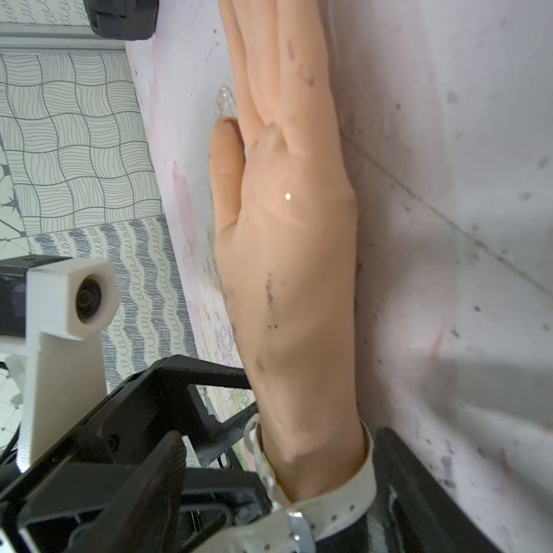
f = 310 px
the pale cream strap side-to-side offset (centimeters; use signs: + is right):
1.8
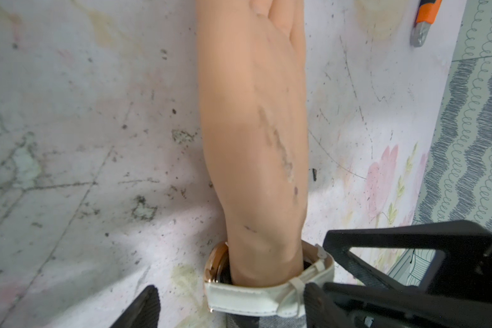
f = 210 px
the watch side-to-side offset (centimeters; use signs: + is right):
2.2
